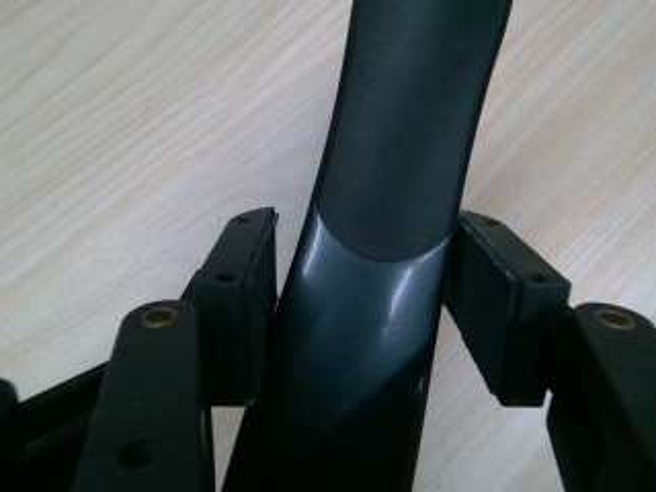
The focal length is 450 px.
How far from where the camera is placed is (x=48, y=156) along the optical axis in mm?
194

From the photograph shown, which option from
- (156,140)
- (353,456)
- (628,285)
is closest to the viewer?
(353,456)

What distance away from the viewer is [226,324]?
0.08m

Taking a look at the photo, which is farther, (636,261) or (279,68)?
(279,68)

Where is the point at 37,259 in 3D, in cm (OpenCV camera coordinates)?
(-11.8, 0.5, 18.2)

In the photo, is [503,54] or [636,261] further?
[503,54]

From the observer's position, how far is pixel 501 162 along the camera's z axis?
0.19 metres

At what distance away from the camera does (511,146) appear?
0.634 feet

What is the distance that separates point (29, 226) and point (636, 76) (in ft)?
0.91

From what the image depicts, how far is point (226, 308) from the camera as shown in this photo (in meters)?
0.08

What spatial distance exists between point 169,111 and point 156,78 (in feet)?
0.06

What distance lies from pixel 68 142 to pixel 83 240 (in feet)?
0.15

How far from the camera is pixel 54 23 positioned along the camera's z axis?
0.705 ft

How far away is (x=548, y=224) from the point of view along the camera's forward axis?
18.3 cm

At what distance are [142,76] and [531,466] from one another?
0.23 metres

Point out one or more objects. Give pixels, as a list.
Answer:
- black stapler [392, 206]

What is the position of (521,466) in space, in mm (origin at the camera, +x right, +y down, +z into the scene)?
(70, 79, 158)

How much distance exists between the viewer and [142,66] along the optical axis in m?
0.21
